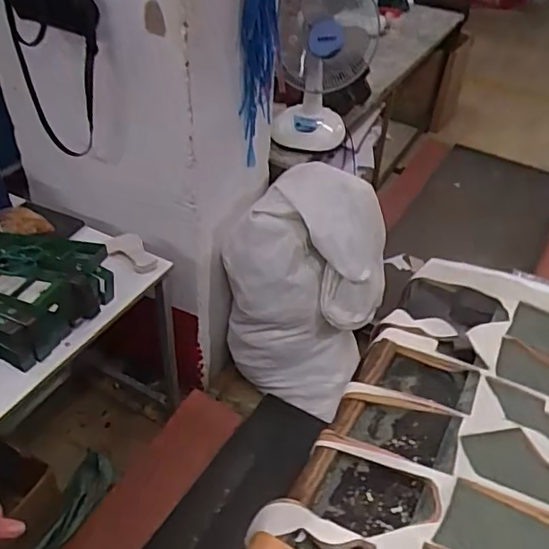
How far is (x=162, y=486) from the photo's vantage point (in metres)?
1.718

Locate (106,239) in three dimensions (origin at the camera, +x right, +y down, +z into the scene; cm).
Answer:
(-44.8, -9.4, 152.3)

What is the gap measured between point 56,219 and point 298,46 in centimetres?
92.2

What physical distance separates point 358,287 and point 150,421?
0.837 meters

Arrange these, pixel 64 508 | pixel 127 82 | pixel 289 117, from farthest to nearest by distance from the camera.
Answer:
1. pixel 289 117
2. pixel 64 508
3. pixel 127 82

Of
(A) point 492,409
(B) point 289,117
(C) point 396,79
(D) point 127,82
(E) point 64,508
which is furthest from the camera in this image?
(C) point 396,79

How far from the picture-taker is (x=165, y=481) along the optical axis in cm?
172.8

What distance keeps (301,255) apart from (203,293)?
0.332 m

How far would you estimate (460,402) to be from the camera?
0.802 m

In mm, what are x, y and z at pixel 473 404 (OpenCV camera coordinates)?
(278, 182, 797)

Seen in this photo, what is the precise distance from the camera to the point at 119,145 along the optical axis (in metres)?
1.554

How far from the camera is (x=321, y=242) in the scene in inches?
66.03

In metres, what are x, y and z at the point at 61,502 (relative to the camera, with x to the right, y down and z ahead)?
(-0.610, 0.651, 1.630)

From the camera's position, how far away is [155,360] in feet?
6.543

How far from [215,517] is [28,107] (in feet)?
4.160

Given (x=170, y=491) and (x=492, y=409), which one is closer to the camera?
(x=492, y=409)

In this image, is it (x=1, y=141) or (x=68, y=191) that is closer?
(x=68, y=191)

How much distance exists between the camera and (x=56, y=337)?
1235 millimetres

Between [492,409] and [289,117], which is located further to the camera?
[289,117]

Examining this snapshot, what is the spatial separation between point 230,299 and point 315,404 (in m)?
0.461

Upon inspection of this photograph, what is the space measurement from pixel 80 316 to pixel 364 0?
1.723 m

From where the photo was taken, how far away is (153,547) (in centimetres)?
156.8

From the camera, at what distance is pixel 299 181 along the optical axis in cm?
168.5
